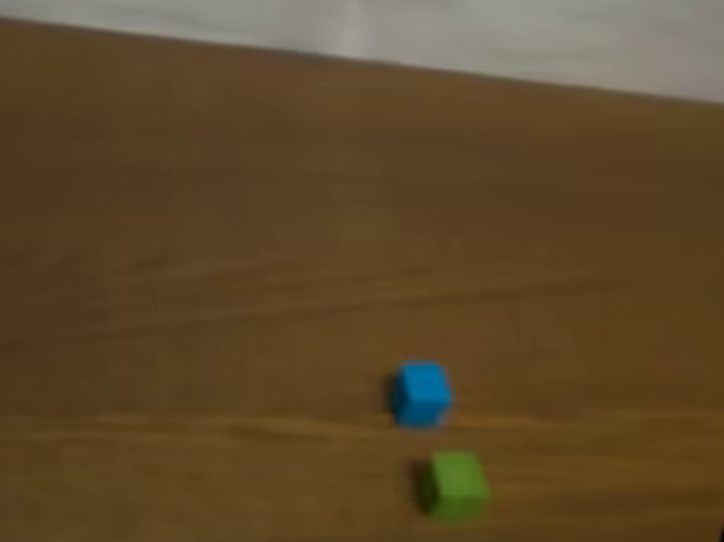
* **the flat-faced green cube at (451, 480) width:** 3.7 centimetres
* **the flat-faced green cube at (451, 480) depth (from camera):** 45.9 centimetres
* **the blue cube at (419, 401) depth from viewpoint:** 49.9 centimetres
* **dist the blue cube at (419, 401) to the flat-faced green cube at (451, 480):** 5.4 centimetres
